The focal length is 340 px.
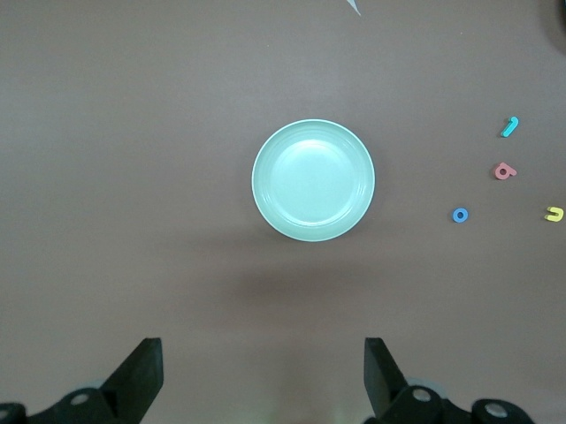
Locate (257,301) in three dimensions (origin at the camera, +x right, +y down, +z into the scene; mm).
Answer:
(-50, 154, 615)

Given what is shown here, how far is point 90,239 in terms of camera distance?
0.602 metres

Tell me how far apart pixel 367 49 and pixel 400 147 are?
165 millimetres

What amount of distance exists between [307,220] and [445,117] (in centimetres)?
28.0

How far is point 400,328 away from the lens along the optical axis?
619mm

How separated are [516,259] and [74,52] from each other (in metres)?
0.816

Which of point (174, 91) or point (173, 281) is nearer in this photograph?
point (174, 91)

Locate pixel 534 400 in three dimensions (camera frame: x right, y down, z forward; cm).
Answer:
(46.8, 34.8, 64.1)

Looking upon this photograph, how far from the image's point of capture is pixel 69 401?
0.334 ft

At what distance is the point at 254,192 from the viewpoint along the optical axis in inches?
21.73

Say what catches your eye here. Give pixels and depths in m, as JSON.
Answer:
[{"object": "green plate", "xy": [314, 181], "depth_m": 0.571}]

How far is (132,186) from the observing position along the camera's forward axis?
22.96 inches

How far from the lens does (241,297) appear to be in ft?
2.016

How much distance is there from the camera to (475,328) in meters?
0.617

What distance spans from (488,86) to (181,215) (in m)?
0.546

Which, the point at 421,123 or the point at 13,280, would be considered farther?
the point at 13,280

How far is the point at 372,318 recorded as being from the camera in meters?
0.617
